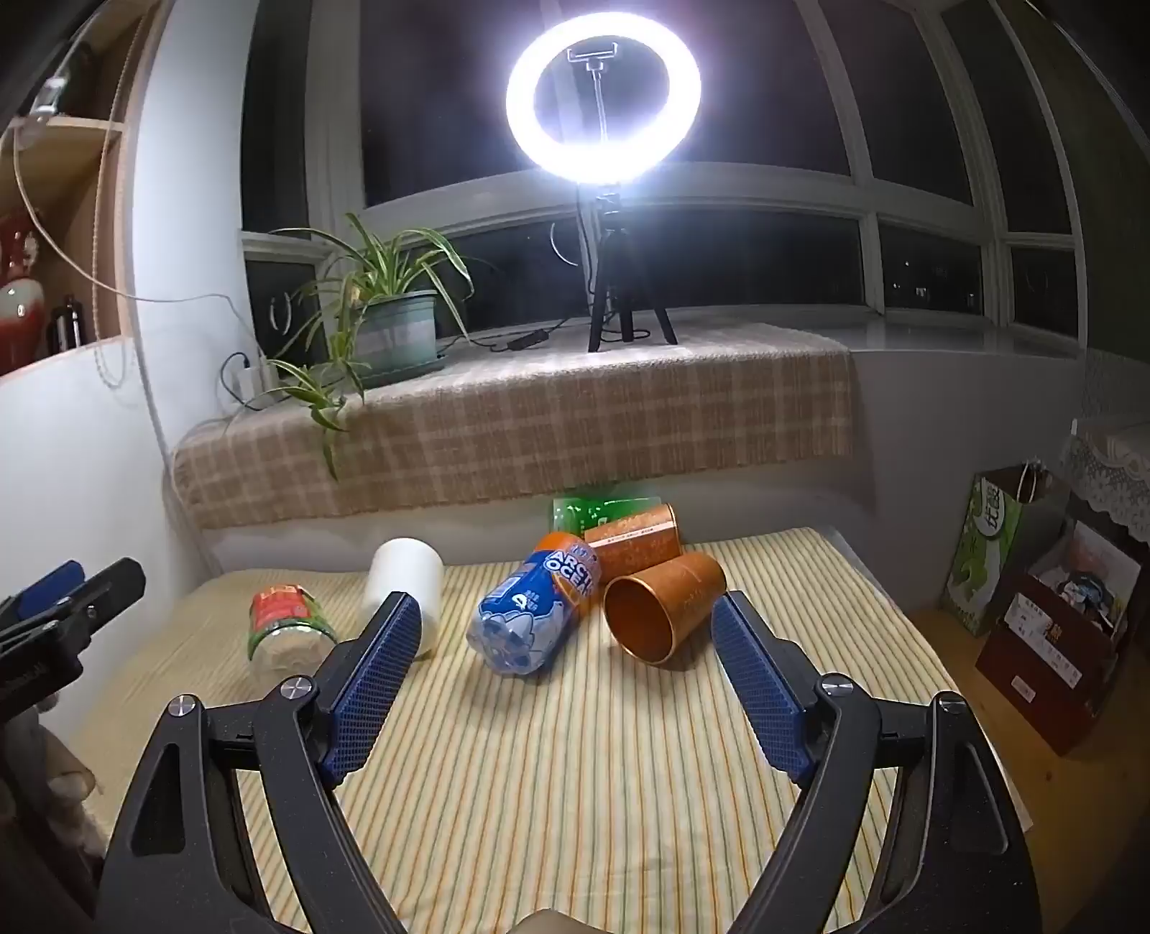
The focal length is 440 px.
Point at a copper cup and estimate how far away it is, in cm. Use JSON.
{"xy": [684, 588], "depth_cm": 30.8}
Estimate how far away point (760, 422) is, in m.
0.446
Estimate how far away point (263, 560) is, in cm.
53.4
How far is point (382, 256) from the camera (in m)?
0.530
